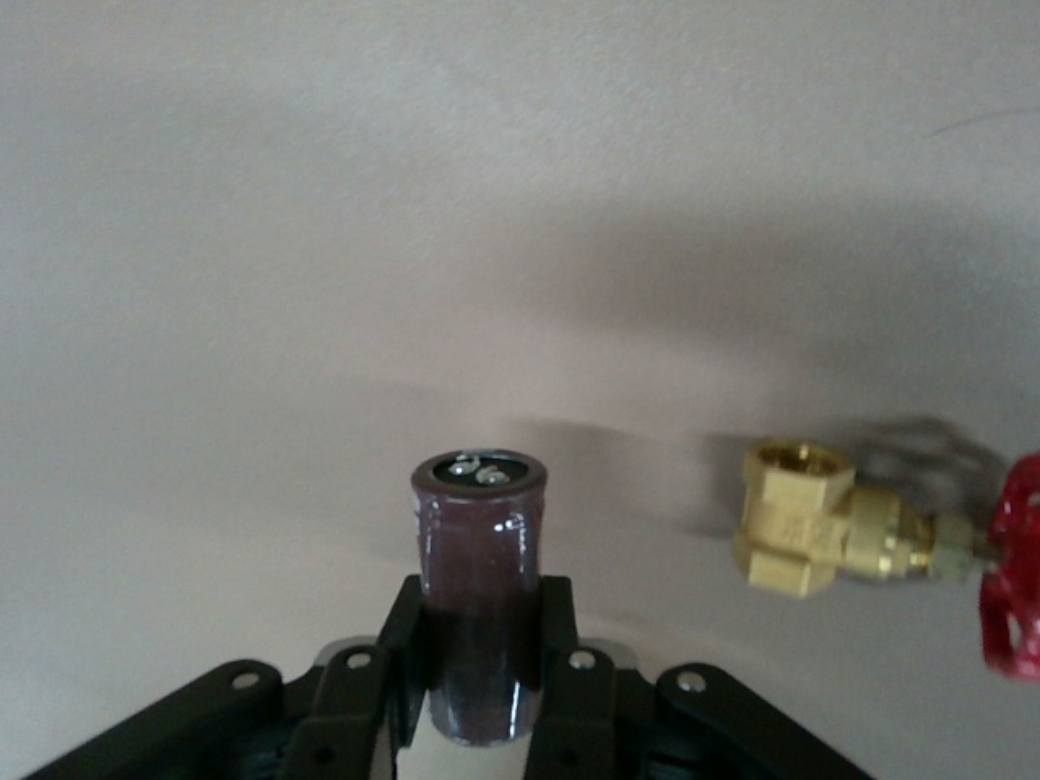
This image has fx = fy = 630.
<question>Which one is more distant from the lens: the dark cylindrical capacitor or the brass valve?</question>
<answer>The brass valve</answer>
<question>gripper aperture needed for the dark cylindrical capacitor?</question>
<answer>2.5 cm</answer>
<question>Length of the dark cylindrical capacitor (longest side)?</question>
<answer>6.6 cm</answer>
